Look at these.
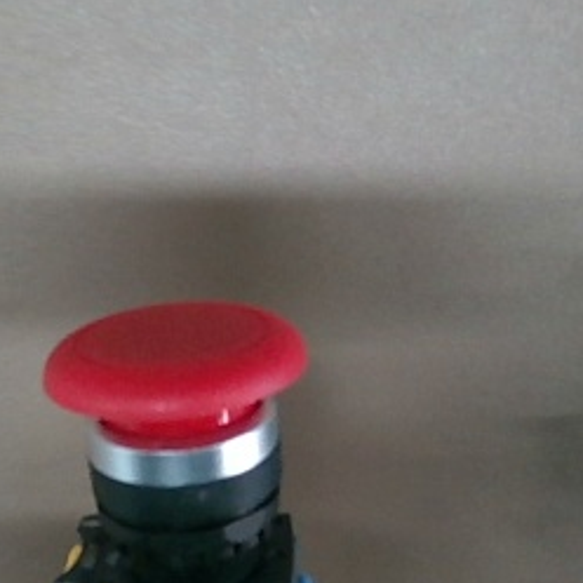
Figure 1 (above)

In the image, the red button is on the left.
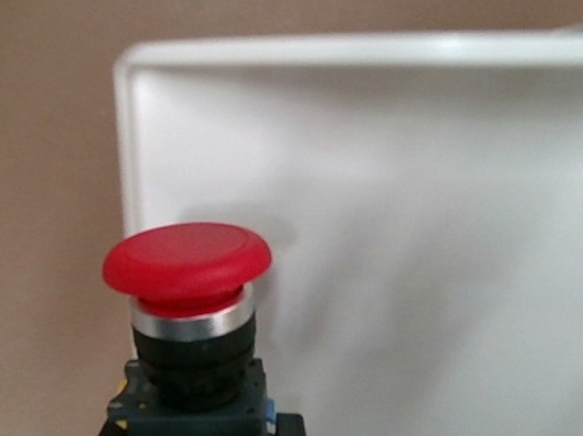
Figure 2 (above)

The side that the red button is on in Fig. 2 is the left.
